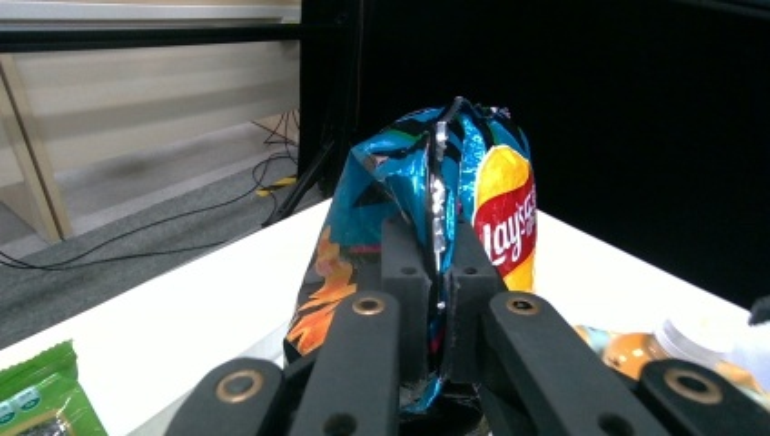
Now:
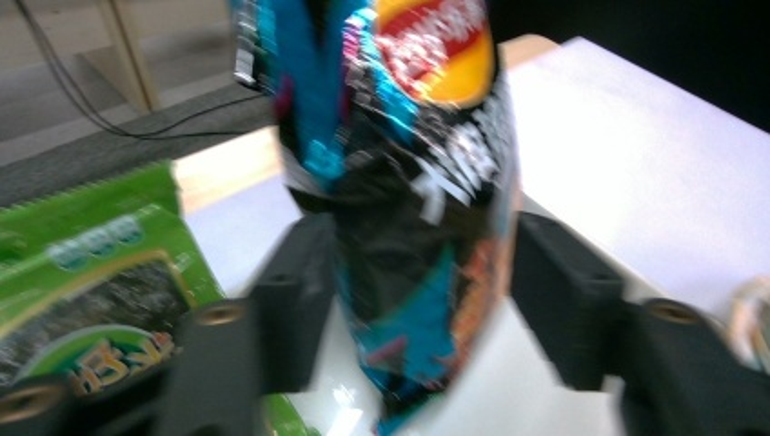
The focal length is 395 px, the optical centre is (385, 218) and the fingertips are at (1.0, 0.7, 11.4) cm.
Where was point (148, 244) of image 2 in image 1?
[43, 407]
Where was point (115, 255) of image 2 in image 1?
[13, 421]
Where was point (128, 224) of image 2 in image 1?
[28, 393]
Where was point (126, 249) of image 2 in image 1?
[23, 415]
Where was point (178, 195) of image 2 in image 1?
[77, 362]
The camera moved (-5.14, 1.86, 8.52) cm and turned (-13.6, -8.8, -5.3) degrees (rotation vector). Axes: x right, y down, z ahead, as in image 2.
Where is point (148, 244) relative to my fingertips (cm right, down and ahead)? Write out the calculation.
In image 1: (43, 407)
Lens distortion: small
Corrected for the turn = (43, 407) rotated by (13.6, 8.8, 5.3) degrees = (146, 265)
Shift in y = 265 − 244 = 21 px
Pixels from centre = 265 − 218 = 47 px
Depth = (focal length × move down − pixels from centre × move ahead) ÷ shift = (395 × 1.86 − 47 × 8.52) ÷ 21 = (734.7 − 400.44) ÷ 21 = 334.26 ÷ 21 = 15.9 cm
Right of the camera = (x − centre x) × depth ÷ focal length = (148 − 385) × 15.9 ÷ 395 = -9.5 cm
Down from the camera = (y − centre y) × depth ÷ focal length = (244 − 218) × 15.9 ÷ 395 = 1.0 cm
From the fingertips = (right, down, depth) − fingertips = (-9.5, 1.0, 15.9) − (1.0, 0.7, 11.4) = (-10.5, 0.3, 4.5) cm
Between the fingers? no
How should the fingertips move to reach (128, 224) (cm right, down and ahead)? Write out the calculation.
In image 1: (28, 393)
Lens distortion: small
Corrected for the turn = (28, 393) rotated by (13.6, 8.8, 5.3) degrees = (134, 252)
Shift in y = 252 − 224 = 28 px
Pixels from centre = 252 − 218 = 34 px
Depth = (focal length × move down − pixels from centre × move ahead) ÷ shift = (395 × 1.86 − 34 × 8.52) ÷ 28 = (734.7 − 289.68) ÷ 28 = 445.02 ÷ 28 = 15.9 cm
Right of the camera ≈ -10.5 cm
Down from the camera ≈ 0.3 cm
From the fingertips = (right, down, depth) − fingertips = (-10.5, 0.3, 15.9) − (1.0, 0.7, 11.4) = (-11.5, -0.4, 4.5) cm
Between the fingers? no
